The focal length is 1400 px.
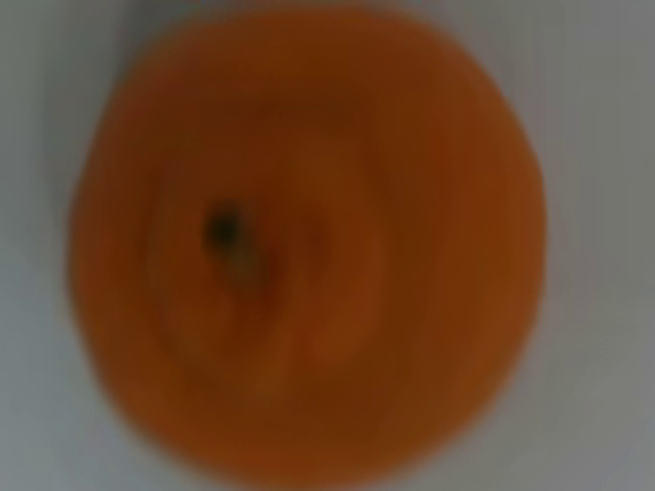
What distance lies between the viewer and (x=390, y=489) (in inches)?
11.33

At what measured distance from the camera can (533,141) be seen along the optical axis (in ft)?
0.937

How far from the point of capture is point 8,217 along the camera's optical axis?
0.283 meters

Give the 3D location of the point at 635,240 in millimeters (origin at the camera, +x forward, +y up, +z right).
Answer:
(286, 1, 61)

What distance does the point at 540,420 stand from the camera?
0.287 meters

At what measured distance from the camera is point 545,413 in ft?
0.941

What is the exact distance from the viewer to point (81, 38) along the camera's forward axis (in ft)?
0.925

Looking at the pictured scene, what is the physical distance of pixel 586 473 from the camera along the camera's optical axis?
0.288 meters

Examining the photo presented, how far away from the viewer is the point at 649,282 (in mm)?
287

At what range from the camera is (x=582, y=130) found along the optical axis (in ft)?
0.937
